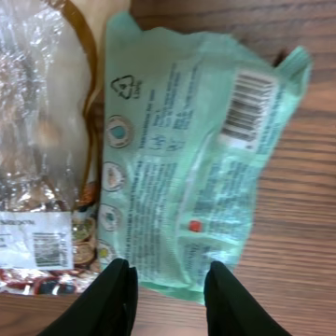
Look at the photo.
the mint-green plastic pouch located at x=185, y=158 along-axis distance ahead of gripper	4 cm.
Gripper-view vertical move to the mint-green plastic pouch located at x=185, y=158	Up.
